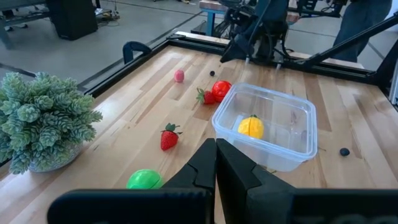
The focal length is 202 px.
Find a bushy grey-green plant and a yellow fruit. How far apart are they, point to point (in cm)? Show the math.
Bushy grey-green plant: pixel (40, 118), depth ≈ 25.3 cm
Yellow fruit: pixel (251, 126), depth ≈ 37.1 cm
Gap in the image plane ≈ 29.7 cm
Depth gap = 37.1 − 25.3 = 11.8 cm
Straight-line distance = √(gap in the image plane² + depth gap²) = √(29.7² + 11.8²) = 32.0 cm
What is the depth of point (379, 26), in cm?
52.7
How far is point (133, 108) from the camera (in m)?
0.456
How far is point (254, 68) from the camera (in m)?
0.668
